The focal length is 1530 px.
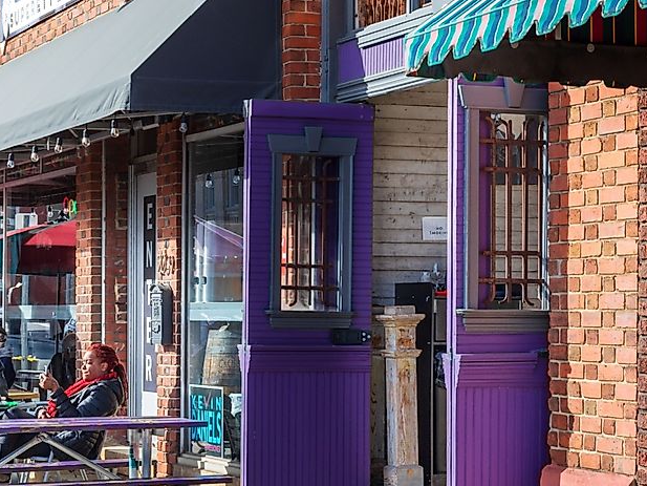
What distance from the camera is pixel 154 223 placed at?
12245 millimetres

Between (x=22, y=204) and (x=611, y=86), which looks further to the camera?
(x=22, y=204)

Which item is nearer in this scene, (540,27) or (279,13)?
(540,27)

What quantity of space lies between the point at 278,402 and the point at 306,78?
83.6 inches

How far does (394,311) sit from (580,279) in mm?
2812

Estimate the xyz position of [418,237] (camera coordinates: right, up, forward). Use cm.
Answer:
(64, 3, 1027)

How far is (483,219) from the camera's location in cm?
779

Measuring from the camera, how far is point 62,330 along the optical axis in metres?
14.1

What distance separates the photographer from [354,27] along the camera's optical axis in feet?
32.6

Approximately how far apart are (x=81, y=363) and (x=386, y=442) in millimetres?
3901

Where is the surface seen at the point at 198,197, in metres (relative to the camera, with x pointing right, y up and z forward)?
(-0.91, 0.33, 11.14)

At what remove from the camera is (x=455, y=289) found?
7415 mm

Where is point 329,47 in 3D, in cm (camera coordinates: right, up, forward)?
(4, 127, 1002)

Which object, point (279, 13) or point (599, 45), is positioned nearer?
point (599, 45)

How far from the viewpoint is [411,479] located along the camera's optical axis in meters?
9.97

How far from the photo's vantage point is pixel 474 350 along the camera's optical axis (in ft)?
24.4

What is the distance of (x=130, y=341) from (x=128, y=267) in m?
0.62

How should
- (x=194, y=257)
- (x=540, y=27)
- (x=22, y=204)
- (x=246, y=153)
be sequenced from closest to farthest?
(x=540, y=27) → (x=246, y=153) → (x=194, y=257) → (x=22, y=204)

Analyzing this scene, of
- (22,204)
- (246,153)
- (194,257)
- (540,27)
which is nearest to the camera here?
(540,27)

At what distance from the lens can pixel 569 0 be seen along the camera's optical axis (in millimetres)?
5515

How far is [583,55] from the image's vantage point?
661 centimetres

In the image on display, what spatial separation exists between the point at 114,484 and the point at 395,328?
2.06m

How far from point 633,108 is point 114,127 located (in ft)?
16.1
